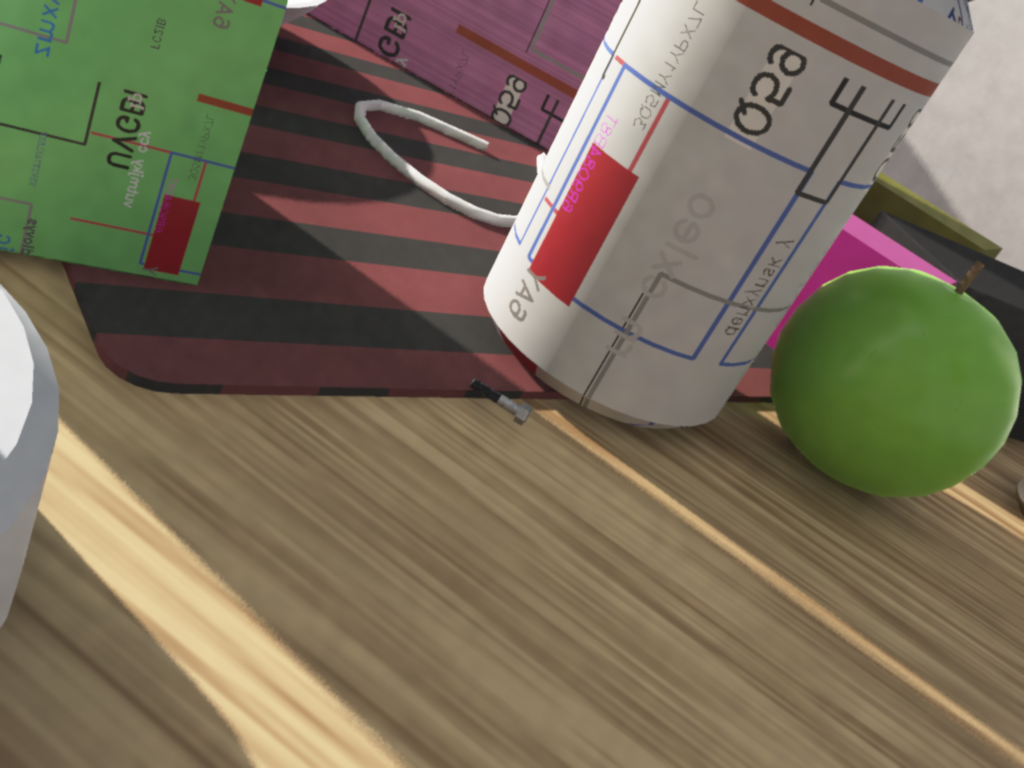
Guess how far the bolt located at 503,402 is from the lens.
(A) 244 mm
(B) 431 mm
(A) 244 mm
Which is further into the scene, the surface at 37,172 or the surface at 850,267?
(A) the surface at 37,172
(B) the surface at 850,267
(B) the surface at 850,267
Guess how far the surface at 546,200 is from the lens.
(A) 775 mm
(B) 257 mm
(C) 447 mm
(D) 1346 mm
(B) 257 mm
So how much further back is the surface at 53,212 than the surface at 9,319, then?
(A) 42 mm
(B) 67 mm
(B) 67 mm
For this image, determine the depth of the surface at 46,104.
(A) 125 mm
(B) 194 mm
(B) 194 mm
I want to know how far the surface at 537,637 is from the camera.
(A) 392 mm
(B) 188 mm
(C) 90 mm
(B) 188 mm
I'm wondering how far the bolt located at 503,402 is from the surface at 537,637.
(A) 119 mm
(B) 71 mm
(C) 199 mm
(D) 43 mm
(B) 71 mm
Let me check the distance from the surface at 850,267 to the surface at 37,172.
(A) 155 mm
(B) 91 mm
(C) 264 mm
(C) 264 mm
